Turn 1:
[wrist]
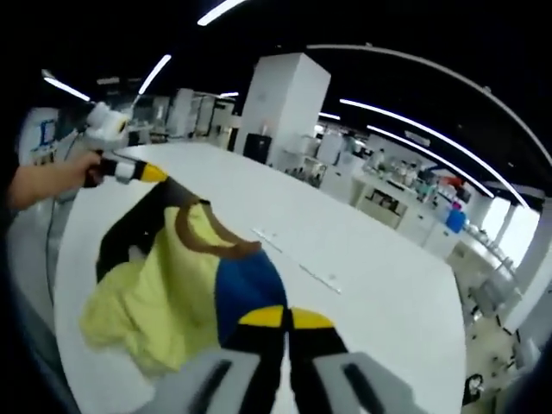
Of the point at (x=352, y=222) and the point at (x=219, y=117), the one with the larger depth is the point at (x=219, y=117).
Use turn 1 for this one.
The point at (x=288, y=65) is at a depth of 2.19 m.
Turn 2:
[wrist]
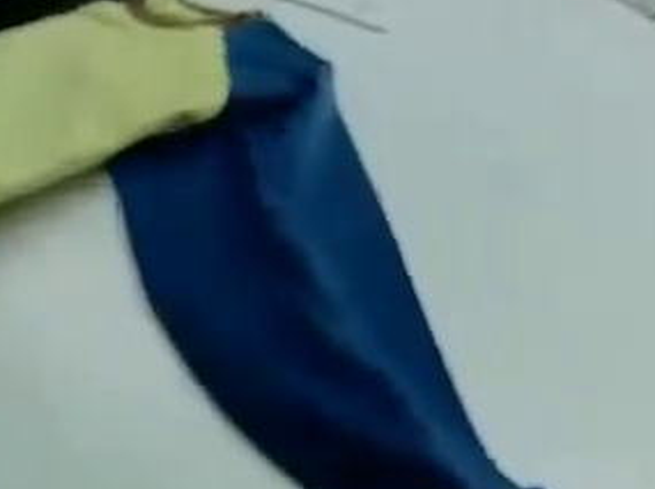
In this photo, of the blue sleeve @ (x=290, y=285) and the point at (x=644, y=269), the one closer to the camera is the blue sleeve @ (x=290, y=285).
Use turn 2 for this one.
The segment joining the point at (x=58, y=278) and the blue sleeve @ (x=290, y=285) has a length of 0.10 m.
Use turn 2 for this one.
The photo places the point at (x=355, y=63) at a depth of 0.34 m.
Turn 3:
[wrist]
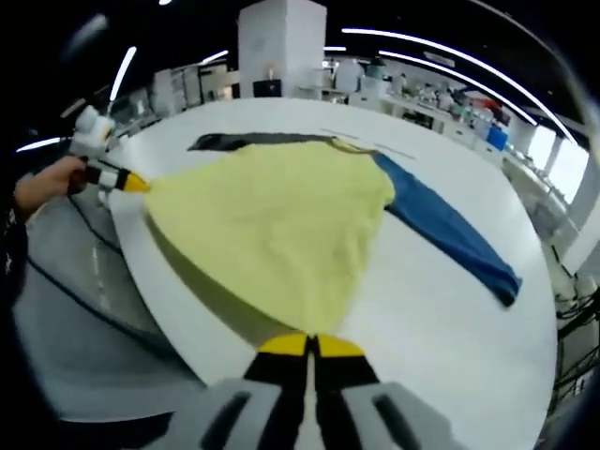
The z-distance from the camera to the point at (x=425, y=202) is 0.29 m.
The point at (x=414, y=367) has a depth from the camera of 0.13 m.
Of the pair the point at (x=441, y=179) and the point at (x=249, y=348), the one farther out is the point at (x=441, y=179).
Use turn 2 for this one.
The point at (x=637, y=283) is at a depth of 0.23 m.
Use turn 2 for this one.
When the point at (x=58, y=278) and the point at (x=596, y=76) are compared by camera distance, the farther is the point at (x=596, y=76).
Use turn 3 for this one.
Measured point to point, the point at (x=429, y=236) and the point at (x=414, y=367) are 0.18 m apart.
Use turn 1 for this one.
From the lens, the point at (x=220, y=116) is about 4.48 m away.
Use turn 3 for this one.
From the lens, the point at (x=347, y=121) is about 0.62 m away.
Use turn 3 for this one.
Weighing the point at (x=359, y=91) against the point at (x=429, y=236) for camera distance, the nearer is the point at (x=429, y=236).
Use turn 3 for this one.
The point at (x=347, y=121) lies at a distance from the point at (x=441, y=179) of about 0.42 m.
